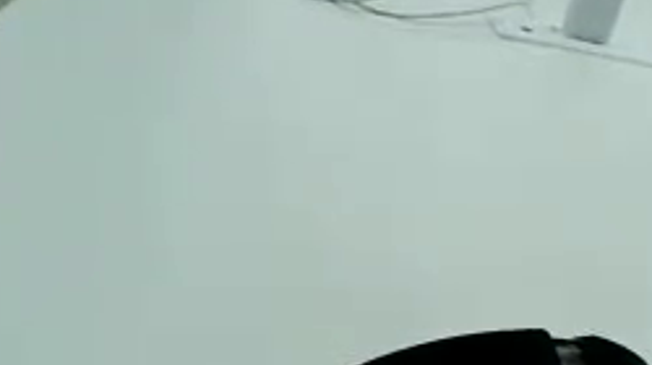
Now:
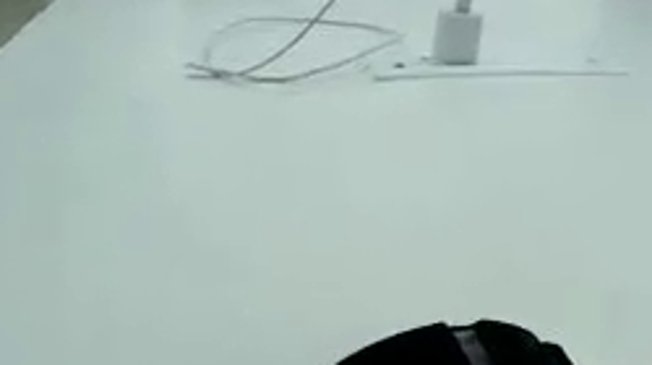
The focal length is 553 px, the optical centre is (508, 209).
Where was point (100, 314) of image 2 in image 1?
[139, 216]
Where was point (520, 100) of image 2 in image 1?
[645, 92]
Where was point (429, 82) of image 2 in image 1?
[553, 51]
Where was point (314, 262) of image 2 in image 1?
[392, 212]
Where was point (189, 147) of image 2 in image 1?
[284, 63]
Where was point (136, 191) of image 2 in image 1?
[216, 96]
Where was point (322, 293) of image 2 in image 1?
[393, 248]
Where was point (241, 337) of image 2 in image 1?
[289, 277]
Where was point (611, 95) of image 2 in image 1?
out of view
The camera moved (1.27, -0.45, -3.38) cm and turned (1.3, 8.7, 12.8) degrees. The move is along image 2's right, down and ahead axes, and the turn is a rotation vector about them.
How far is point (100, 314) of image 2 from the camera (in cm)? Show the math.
Match in image 1: (139, 216)
Lens distortion: too large to triangulate
Estimated depth ≈ 20.4 cm
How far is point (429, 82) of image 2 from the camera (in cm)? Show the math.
Match in image 1: (553, 51)
Lens distortion: small
With the camera's turn undone = (553, 51) rotated by (-1.3, -8.7, -12.8) degrees = (435, 67)
Shift in y = 67 - 82 = -15 px
Pixels from centre = 67 - 209 = -142 px
Depth = (focal length * move down - pixels from centre * move ahead) / shift = (553 * (-0.45) - (-142) * (-3.38)) / (-15) = (-248.85 - 479.96) / (-15) = -728.81 / (-15) = 48.6 cm
